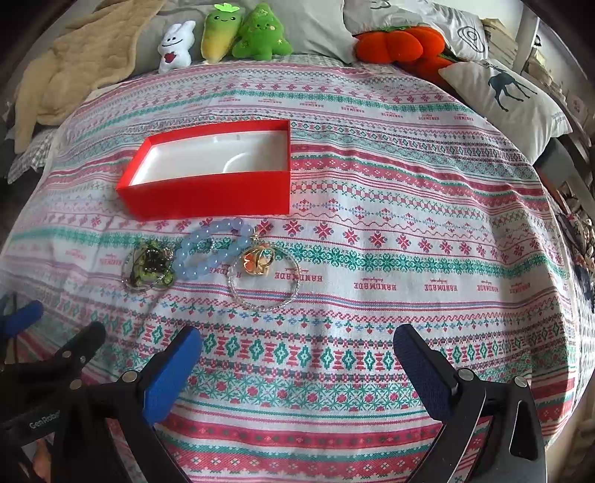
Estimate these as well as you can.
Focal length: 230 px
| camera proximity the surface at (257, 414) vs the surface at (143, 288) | the surface at (257, 414) |
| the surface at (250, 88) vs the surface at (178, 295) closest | the surface at (178, 295) |
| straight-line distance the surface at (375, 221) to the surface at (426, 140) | 0.222 m |
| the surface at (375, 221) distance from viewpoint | 0.227 m |
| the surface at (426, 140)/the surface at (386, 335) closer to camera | the surface at (386, 335) |
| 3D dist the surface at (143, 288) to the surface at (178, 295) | 0.041 m |
